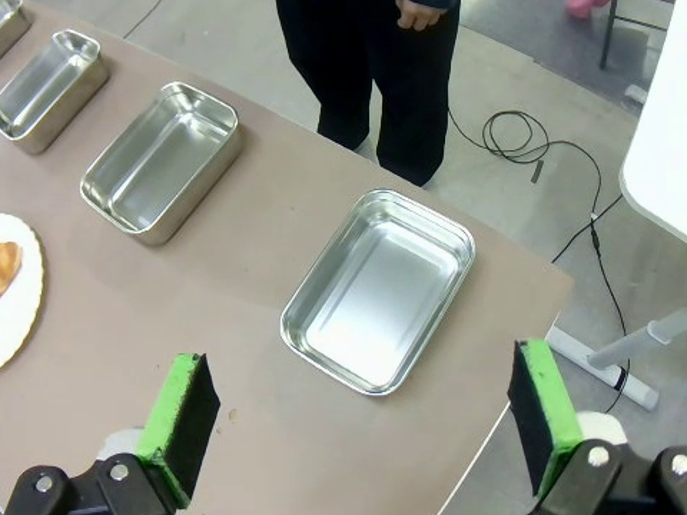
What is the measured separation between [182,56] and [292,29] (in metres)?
1.021

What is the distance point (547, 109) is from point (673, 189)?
1222 mm

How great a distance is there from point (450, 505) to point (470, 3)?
1819mm

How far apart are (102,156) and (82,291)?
16.1 cm

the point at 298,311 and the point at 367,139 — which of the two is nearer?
the point at 298,311

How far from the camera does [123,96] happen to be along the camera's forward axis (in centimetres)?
65.6

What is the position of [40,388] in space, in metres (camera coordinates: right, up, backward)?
(-0.352, -0.153, -0.517)

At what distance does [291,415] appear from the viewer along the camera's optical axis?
49.0 centimetres

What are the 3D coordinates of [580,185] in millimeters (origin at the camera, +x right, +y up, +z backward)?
(769, 233, -1546)

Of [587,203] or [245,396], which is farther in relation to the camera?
[587,203]

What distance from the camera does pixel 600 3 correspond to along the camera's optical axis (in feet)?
5.479

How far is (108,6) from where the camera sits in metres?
2.066

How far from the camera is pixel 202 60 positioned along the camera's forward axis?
1.866m

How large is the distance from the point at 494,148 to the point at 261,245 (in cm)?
126.1

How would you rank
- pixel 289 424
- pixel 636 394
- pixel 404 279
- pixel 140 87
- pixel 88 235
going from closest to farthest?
pixel 289 424 → pixel 404 279 → pixel 88 235 → pixel 140 87 → pixel 636 394

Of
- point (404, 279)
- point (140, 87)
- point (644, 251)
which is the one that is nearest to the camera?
point (404, 279)

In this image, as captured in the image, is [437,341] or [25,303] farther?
[25,303]

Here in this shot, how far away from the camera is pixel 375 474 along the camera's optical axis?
464 mm

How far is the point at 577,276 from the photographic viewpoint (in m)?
1.438

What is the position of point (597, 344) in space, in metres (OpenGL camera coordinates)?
(0.735, -0.253, -1.360)

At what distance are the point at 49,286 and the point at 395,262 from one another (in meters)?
0.417

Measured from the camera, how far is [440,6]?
2.386 feet

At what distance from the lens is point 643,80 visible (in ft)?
5.511
